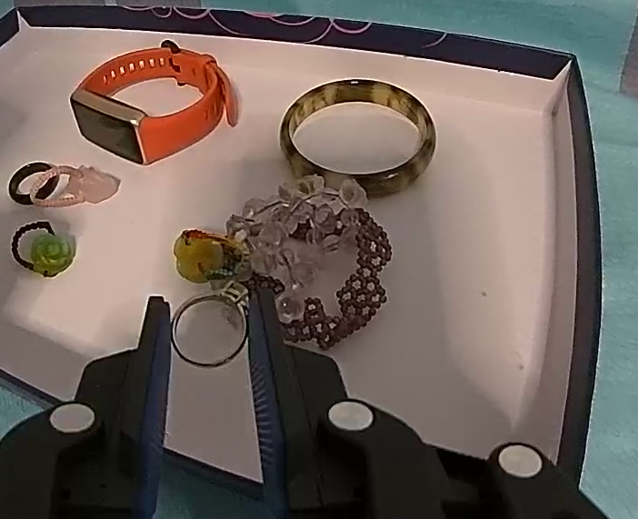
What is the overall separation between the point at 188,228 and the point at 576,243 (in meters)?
0.135

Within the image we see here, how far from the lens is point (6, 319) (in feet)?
0.575

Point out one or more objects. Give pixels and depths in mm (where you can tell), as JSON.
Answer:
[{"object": "tray", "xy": [580, 129], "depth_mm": 187}, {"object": "silver ring", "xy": [207, 334]}]

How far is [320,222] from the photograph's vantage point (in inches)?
7.09

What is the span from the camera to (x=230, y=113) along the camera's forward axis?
0.735 ft

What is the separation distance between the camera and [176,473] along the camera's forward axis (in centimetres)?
14.7

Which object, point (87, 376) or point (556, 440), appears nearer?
point (87, 376)

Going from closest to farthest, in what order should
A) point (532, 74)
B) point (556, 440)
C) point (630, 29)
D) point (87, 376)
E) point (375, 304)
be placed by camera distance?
1. point (87, 376)
2. point (556, 440)
3. point (375, 304)
4. point (532, 74)
5. point (630, 29)

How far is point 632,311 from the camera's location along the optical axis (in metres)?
0.171

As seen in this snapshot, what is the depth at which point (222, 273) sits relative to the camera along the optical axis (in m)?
0.177

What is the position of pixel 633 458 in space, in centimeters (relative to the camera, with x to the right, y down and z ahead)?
(9.7, 6.2, 14.2)

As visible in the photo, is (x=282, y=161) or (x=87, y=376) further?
(x=282, y=161)

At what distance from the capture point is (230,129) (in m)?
0.227

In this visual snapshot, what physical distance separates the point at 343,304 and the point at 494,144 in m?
0.100

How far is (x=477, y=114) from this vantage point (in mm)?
227

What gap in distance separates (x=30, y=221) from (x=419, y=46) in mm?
178

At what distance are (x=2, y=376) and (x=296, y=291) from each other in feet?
0.297

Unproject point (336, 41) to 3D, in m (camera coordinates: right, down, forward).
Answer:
(0.010, -0.095, 0.232)
